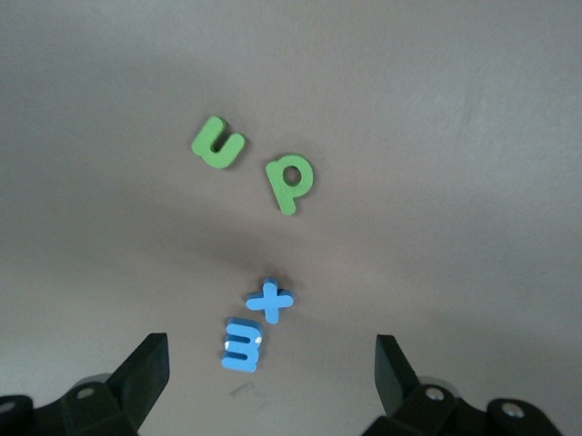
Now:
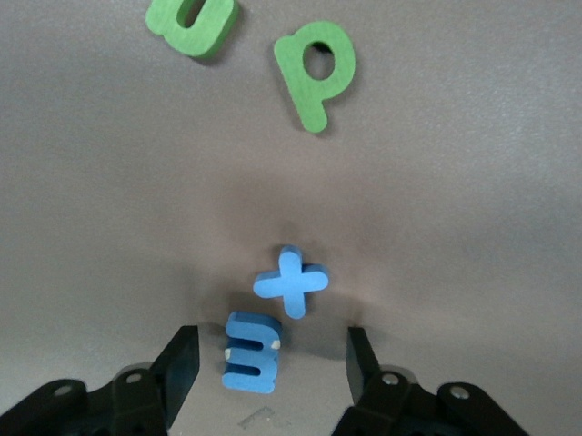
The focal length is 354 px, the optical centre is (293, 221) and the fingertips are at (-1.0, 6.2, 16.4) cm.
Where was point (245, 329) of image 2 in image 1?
[239, 329]
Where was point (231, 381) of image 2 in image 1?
[228, 363]
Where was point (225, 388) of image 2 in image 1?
[223, 368]
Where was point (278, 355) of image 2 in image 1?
[259, 347]
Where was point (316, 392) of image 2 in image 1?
[284, 372]
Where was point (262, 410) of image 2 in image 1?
[247, 384]
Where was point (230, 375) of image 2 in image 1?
[227, 359]
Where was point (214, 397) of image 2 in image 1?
[215, 374]
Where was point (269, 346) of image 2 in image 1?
[254, 341]
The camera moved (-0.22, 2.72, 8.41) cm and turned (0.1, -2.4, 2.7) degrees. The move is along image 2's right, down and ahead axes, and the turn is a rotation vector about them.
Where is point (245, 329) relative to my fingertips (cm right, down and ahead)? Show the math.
Match in image 1: (239, 329)
Lens distortion: small
Without the rotation = (239, 329) rotated by (-0.1, 2.4, -2.7) degrees = (259, 331)
Parallax in x = 259 - 245 = 14 px
Pixels from centre = 259 - 293 = -34 px
Depth = (focal length · move right - pixels from centre · move ahead) / parallax = (354 · (-0.22) - (-34) · 8.41) / 14 = (-77.88 - (-285.94)) / 14 = 208.06 / 14 = 14.9 cm
Right of the camera = (x - centre x) · depth / focal length = (245 - 293) · 14.9 / 354 = -2.0 cm
Down from the camera = (y - centre y) · depth / focal length = (329 - 221) · 14.9 / 354 = 4.5 cm
From the fingertips = (right, down, depth) - fingertips = (-2.0, 4.5, 14.9) - (-1.0, 6.2, 16.4) = (-1.0, -1.7, -1.5) cm
Between the fingers? no
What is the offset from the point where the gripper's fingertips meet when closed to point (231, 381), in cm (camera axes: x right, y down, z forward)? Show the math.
Match in image 1: (228, 363)
Lens distortion: small
Without the rotation = (228, 363) rotated by (-0.1, 2.4, -2.7) degrees = (250, 365)
Parallax in x = 250 - 231 = 19 px
Pixels from centre = 250 - 293 = -43 px
Depth = (focal length · move right - pixels from centre · move ahead) / parallax = (354 · (-0.22) - (-43) · 8.41) / 19 = (-77.88 - (-361.63)) / 19 = 283.75 / 19 = 14.9 cm
Right of the camera = (x - centre x) · depth / focal length = (231 - 293) · 14.9 / 354 = -2.6 cm
Down from the camera = (y - centre y) · depth / focal length = (381 - 221) · 14.9 / 354 = 6.7 cm
From the fingertips = (right, down, depth) - fingertips = (-2.6, 6.7, 14.9) - (-1.0, 6.2, 16.4) = (-1.6, 0.5, -1.5) cm
Between the fingers? yes
